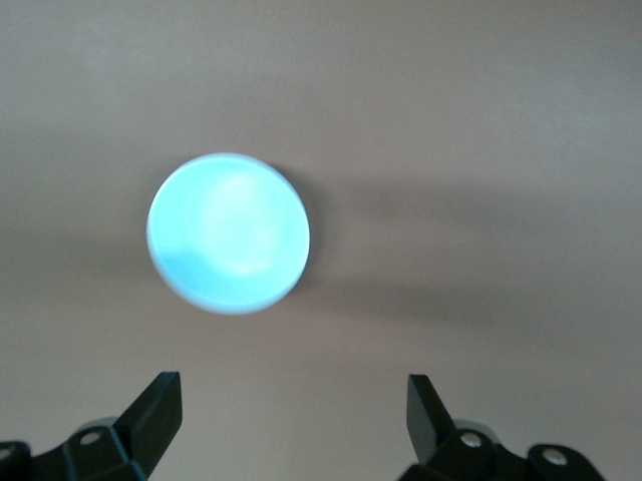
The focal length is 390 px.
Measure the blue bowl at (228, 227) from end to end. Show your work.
Actual size ≈ 12.1 cm
Endpoints: (146, 233), (308, 233)
Apparent size = 308 − 146 = 162 px
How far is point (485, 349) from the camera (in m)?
0.366
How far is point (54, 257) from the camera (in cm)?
33.5
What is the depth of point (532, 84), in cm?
29.8
